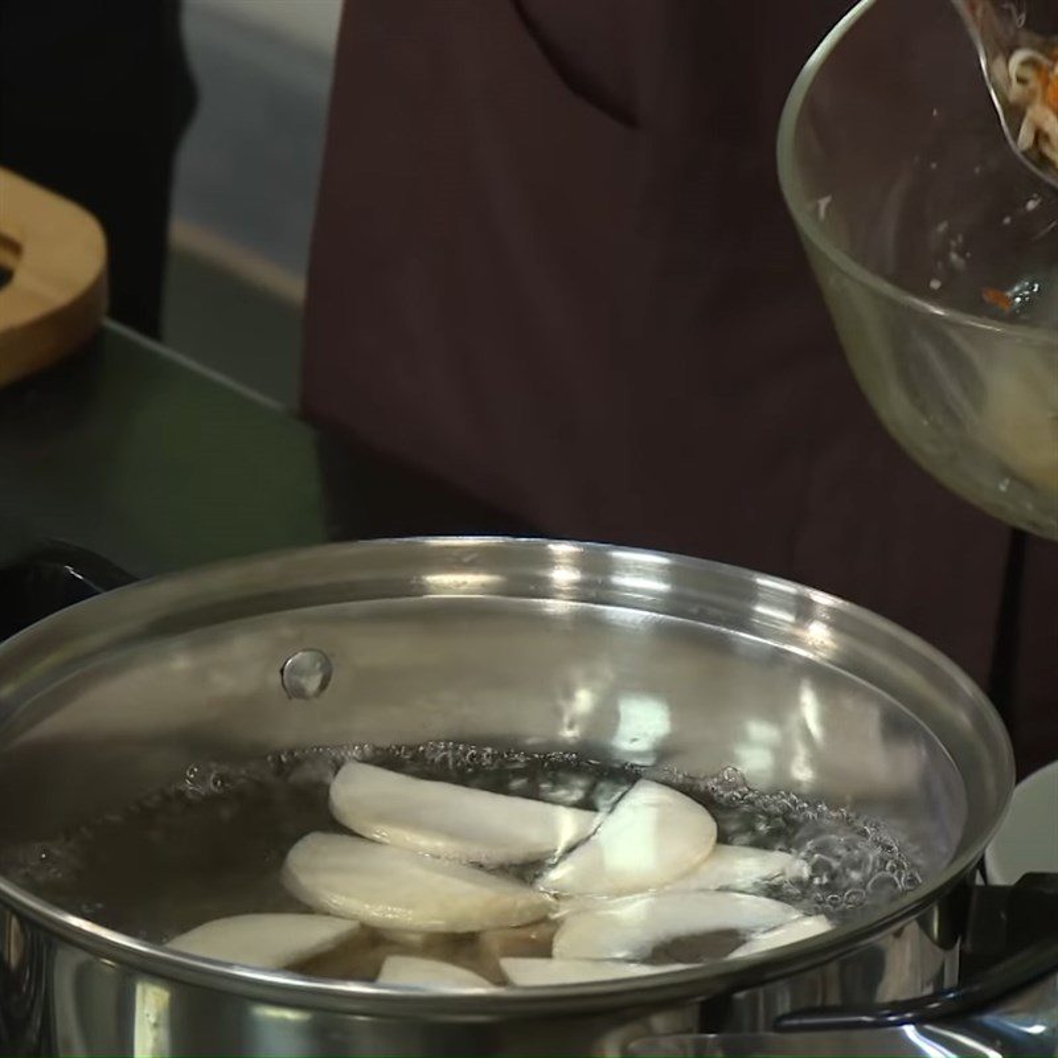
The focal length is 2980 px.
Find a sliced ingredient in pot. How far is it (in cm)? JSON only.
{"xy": [405, 886], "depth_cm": 79.7}
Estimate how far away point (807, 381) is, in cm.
104.4
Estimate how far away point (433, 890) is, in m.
0.793
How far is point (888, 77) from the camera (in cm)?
84.1
